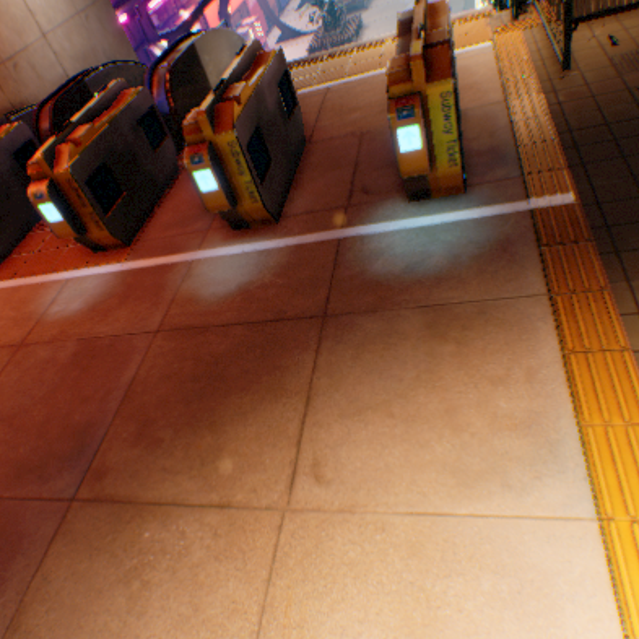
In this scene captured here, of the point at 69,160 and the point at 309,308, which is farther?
the point at 69,160

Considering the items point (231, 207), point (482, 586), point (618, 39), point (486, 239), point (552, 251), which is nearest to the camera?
point (482, 586)

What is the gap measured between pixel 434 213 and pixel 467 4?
29394 mm

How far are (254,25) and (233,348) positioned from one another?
32.3 meters

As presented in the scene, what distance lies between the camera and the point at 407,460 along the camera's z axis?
2.87 m

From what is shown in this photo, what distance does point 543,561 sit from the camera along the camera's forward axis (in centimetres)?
235

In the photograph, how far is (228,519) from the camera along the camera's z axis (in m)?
2.90

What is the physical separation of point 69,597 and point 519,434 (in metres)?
2.62

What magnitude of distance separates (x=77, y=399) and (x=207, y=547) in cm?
187

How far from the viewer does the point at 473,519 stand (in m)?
2.56

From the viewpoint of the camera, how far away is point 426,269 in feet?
13.1

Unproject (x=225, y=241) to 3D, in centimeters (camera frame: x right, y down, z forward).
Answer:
(-95, -77, 512)

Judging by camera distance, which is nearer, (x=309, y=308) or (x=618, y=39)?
(x=309, y=308)

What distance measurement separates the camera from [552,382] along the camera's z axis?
300 cm

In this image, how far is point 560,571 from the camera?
231 cm

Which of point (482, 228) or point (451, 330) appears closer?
point (451, 330)

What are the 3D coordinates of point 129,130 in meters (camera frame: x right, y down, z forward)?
(-2.14, -2.11, 5.74)

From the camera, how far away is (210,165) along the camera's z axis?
14.3ft

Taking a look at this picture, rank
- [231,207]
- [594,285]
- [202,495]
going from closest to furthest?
[202,495] < [594,285] < [231,207]

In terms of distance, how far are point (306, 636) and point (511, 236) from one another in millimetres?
3029

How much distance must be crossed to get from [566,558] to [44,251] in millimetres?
6120

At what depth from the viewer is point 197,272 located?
4849 millimetres

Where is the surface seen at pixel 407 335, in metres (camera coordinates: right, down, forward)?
(0.58, 0.11, 3.55)
